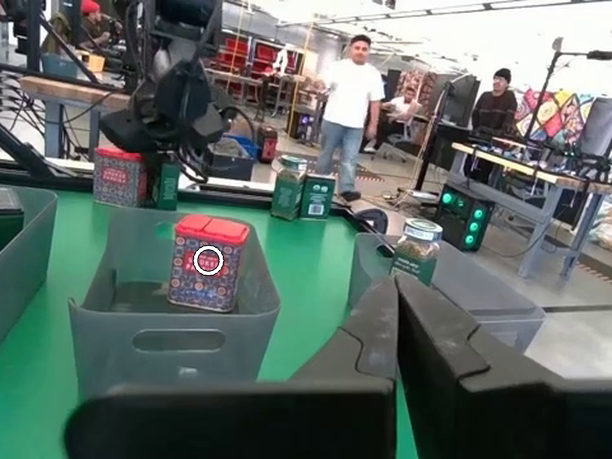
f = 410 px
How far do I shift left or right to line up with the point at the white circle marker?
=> left by 13.8 cm
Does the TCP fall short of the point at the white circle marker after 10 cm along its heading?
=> yes
